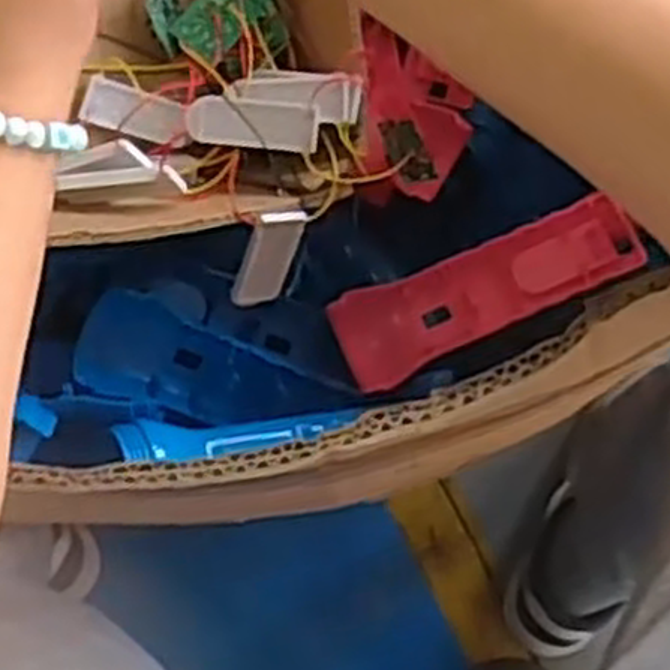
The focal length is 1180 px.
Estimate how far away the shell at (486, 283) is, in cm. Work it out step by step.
Edges: (342, 356), (625, 217)
True size: about 16.1 cm
Size in pixels = sqrt((625 - 342)^2 + (356 - 217)^2) = 315 px
Distance = focal length * true size / size in pixels = 1180 * 16.1 / 315 = 60.3 cm
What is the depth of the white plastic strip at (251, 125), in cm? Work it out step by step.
Edges: (185, 118), (319, 131)
True size: about 5.7 cm
Size in pixels = sqrt((319 - 185)^2 + (131 - 118)^2) = 135 px
Distance = focal length * true size / size in pixels = 1180 * 5.7 / 135 = 49.8 cm
